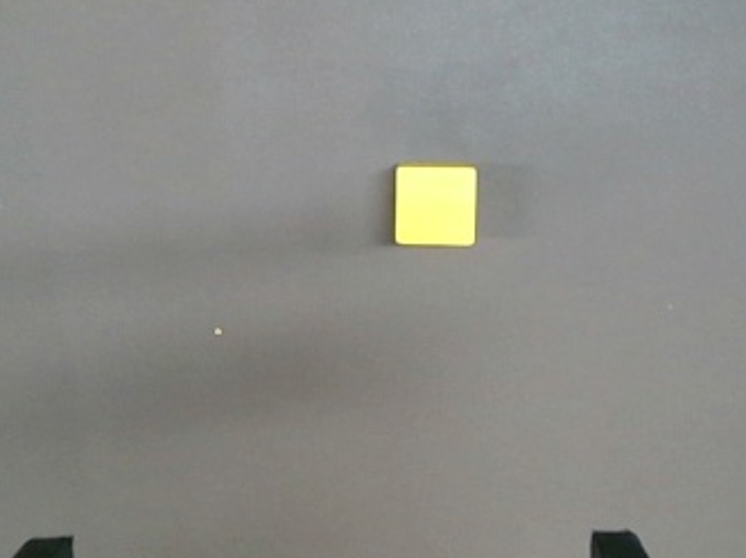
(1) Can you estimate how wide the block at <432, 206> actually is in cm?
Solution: 5.4cm
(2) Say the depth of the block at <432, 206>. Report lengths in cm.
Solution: 56.3cm
